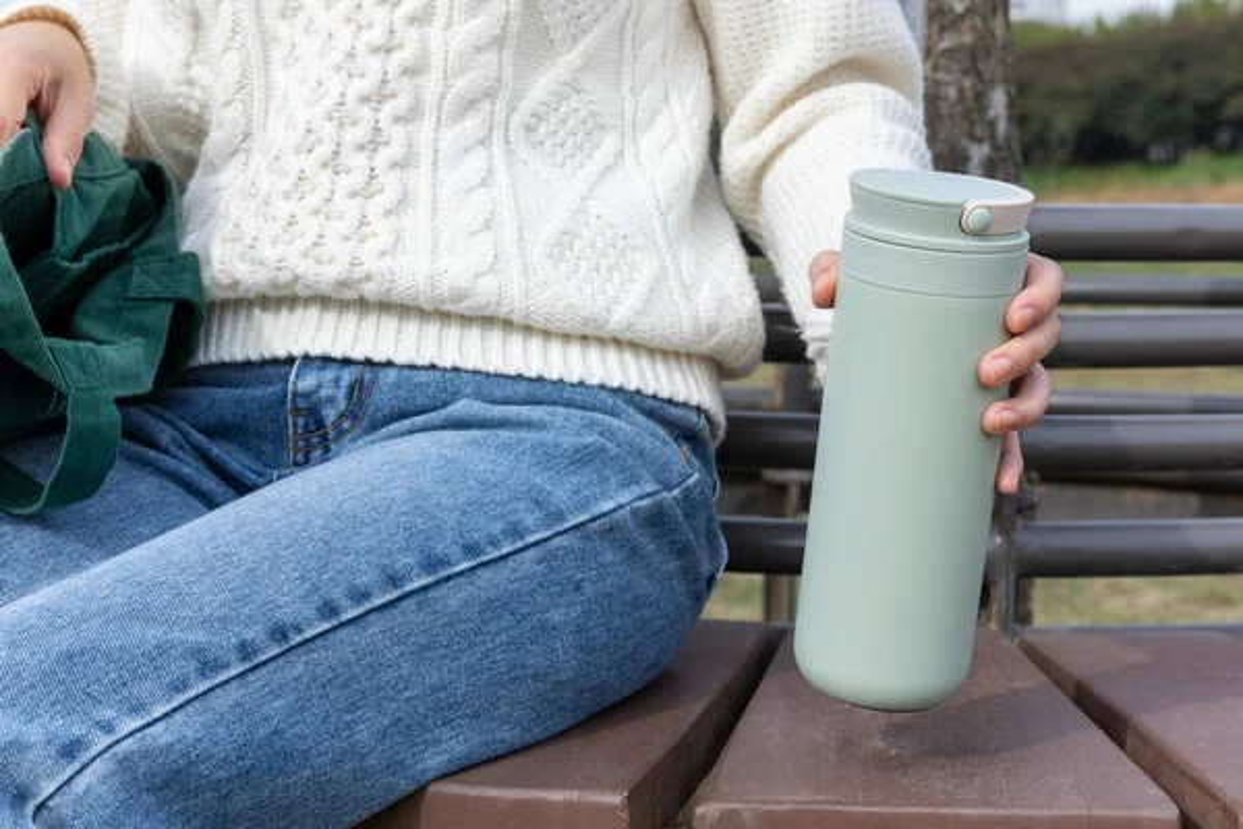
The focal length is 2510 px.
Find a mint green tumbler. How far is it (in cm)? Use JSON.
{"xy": [906, 436], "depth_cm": 98.4}
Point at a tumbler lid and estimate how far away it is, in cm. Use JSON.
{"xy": [939, 210], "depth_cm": 96.5}
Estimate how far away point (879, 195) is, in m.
0.98
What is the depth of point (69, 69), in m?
1.24
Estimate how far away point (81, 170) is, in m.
1.22
